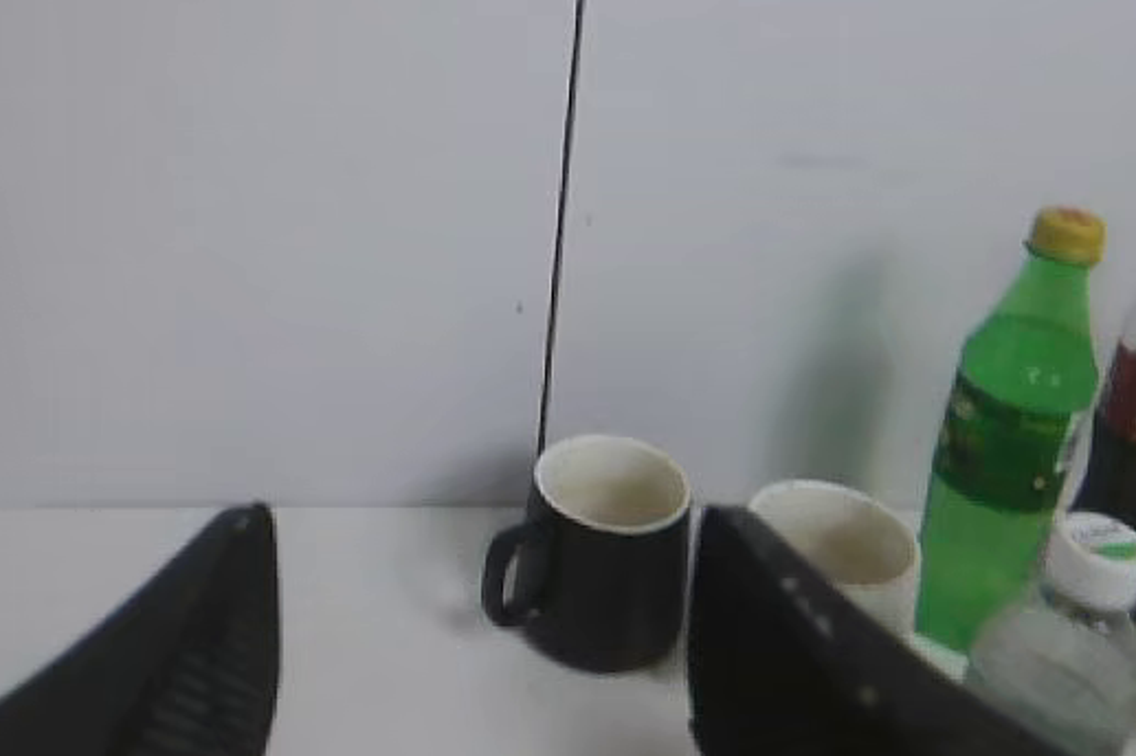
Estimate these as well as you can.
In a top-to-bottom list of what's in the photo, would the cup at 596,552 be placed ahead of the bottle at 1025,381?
No.
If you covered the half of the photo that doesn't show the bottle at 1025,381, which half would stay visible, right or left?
Right.
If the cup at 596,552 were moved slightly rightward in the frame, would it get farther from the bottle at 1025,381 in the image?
No.
